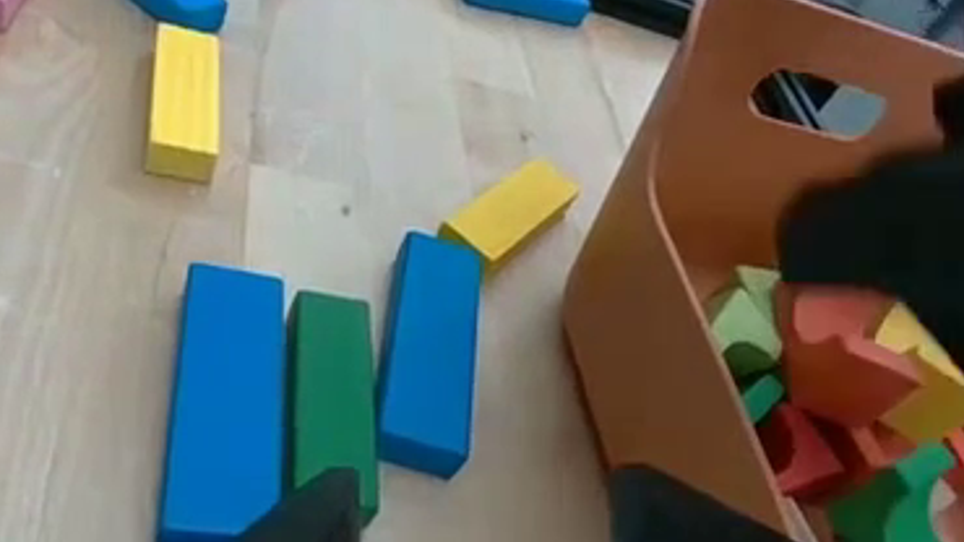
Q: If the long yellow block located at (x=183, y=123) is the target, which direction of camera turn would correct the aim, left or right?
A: left
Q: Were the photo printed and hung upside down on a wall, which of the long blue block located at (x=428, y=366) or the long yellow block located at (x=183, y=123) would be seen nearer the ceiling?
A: the long blue block
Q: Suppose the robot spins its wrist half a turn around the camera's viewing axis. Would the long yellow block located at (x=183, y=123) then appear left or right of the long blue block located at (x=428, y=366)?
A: right
